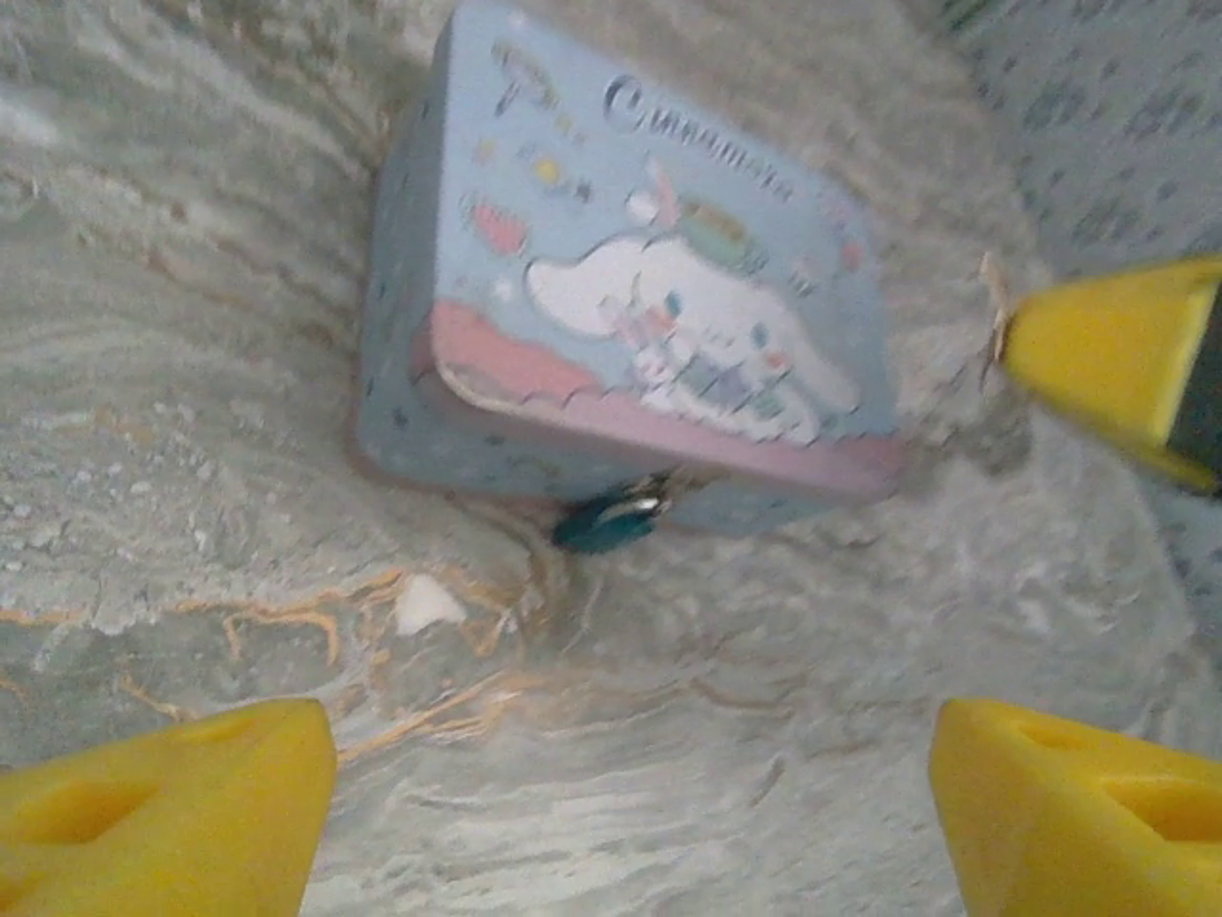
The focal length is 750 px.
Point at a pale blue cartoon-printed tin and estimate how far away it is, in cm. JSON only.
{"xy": [621, 295], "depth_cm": 20.8}
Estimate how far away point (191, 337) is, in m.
0.211
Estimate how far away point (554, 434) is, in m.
0.188
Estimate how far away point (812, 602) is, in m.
0.325
